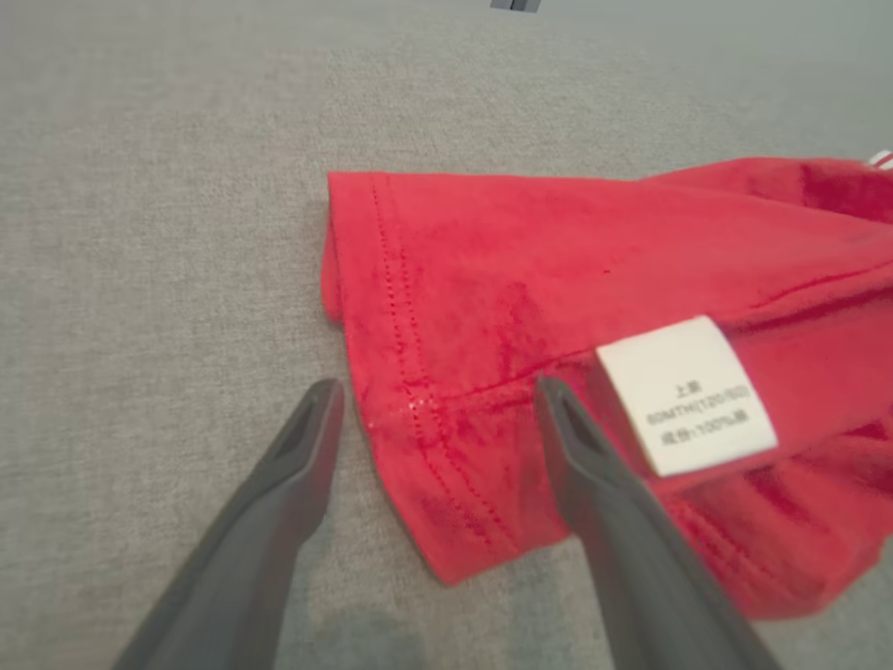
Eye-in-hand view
How wide is the white label where the fingers would close on it?
[A] 27 mm
[B] 13 mm
[C] 6 mm
A
From where this photo was taken, how far away is the red garment?
[A] 121 mm
[B] 39 mm
[C] 69 mm
A
Find the distance between the white label and the camera.
[A] 104 mm
[B] 184 mm
[C] 58 mm
[D] 328 mm
A
